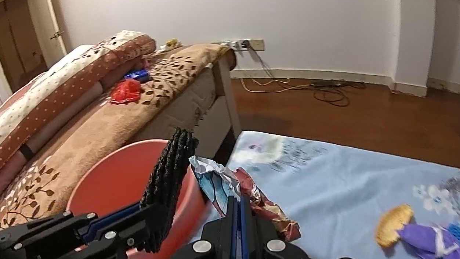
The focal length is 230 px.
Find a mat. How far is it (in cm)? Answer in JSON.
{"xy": [169, 183], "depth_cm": 15.0}
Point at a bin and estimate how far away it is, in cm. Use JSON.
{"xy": [120, 183], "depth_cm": 36.6}
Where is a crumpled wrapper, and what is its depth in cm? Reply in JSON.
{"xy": [226, 187], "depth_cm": 13.3}
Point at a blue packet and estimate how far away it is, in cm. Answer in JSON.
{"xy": [138, 75], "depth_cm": 63.6}
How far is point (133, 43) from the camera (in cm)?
70.8
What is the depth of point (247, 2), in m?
1.395
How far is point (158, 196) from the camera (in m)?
0.147
